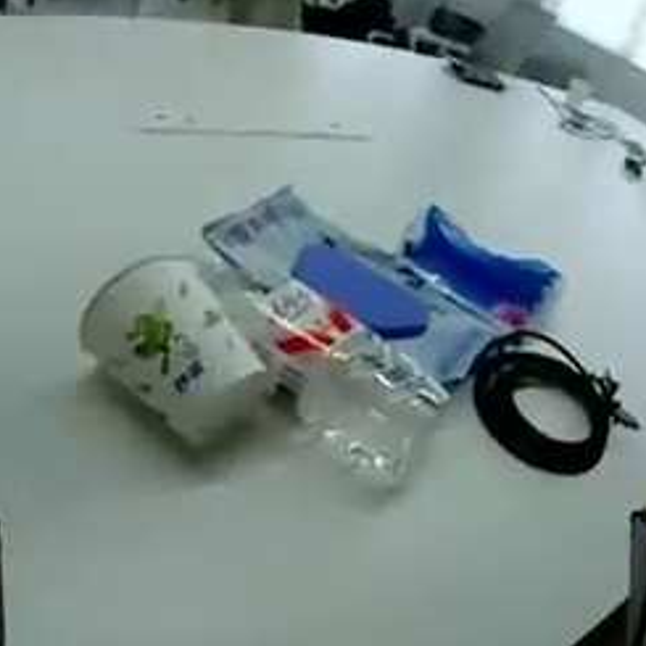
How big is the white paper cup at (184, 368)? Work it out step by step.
Actual span ≈ 9.0 cm
Edge pixels: (116, 275), (225, 425)
Apparent span = √((225 − 116)² + (425 − 275)²) = 185 px
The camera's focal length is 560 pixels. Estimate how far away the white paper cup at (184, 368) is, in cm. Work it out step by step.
Distance from the camera = focal length × actual span / apparent span = 560 × 9.0 / 185 = 27.2 cm
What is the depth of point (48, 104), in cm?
57.3
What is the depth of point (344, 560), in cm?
24.2
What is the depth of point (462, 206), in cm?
60.1
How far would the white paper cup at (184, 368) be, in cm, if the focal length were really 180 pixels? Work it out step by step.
Distance from the camera = focal length × actual span / apparent span = 180 × 9.0 / 185 = 8.8 cm
